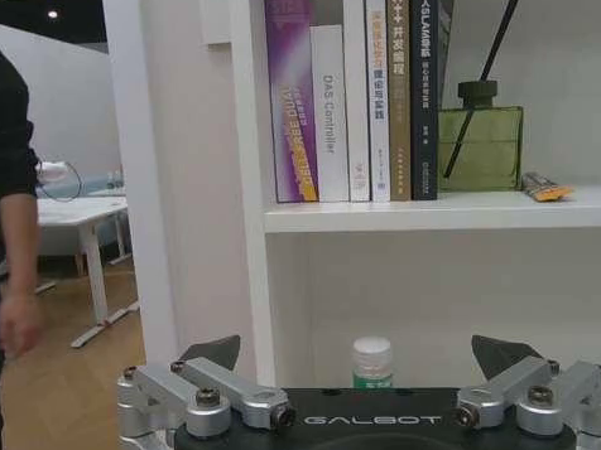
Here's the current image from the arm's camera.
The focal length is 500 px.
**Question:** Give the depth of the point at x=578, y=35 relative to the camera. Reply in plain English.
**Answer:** The depth of the point at x=578, y=35 is 59.4 centimetres.

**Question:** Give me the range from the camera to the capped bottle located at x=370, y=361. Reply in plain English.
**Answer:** The capped bottle located at x=370, y=361 appears at a camera distance of 48.6 centimetres.

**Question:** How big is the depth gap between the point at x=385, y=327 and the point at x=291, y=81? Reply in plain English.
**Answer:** The offset in depth of the point at x=385, y=327 relative to the point at x=291, y=81 is 22.0 centimetres.

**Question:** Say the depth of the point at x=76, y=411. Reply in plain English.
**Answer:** The camera is separated from the point at x=76, y=411 by 219.8 centimetres.

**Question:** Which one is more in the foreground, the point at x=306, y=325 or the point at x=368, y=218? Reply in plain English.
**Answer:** Looking at the point at x=306, y=325 and the point at x=368, y=218, what sits nearer the lens is the point at x=368, y=218.

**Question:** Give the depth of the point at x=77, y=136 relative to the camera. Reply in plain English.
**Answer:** The camera depth at the point at x=77, y=136 is 488.7 centimetres.

